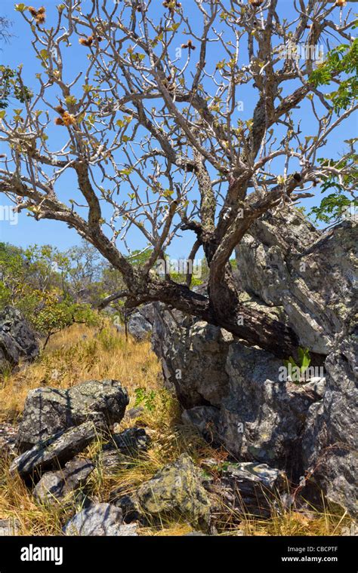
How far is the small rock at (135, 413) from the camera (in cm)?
793.4
